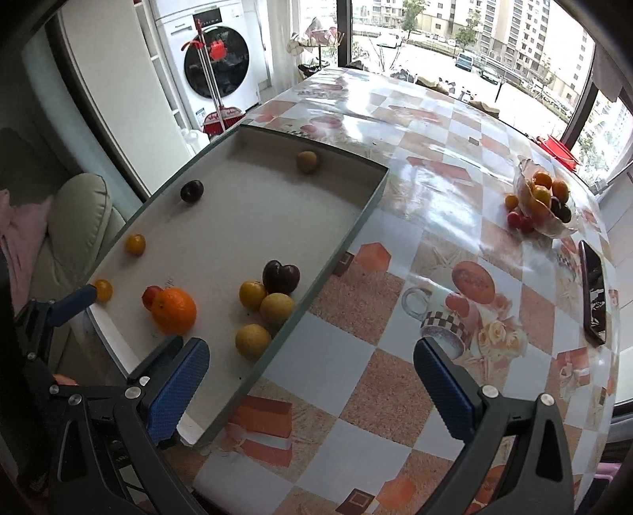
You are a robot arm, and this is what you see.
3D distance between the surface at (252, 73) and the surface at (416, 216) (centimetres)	171.6
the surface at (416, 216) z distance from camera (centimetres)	23.0
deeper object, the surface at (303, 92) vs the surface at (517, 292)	surface at (303, 92)
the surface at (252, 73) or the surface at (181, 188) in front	surface at (181, 188)
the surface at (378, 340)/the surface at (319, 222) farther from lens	surface at (319, 222)
